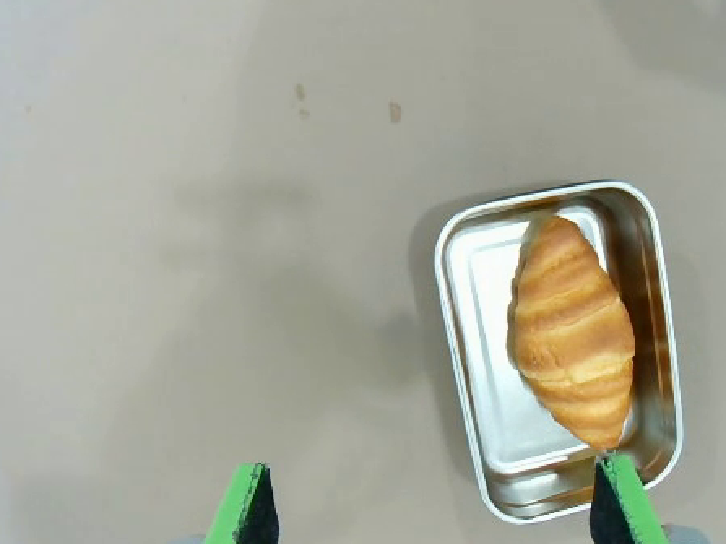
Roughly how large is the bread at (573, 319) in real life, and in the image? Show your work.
True span ≈ 12.5 cm
Edges: (573, 224), (573, 434)
Span in pixels = 434 − 224 = 210 px
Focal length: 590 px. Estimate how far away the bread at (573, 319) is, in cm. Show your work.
Depth = focal length × true span / span in pixels = 590 × 12.5 / 210 = 35.1 cm
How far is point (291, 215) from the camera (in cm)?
34.5
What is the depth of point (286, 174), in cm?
34.1
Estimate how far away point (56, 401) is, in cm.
34.9
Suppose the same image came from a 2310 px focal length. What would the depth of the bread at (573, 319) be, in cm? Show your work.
Depth = focal length × true span / span in pixels = 2310 × 12.5 / 210 = 137.5 cm
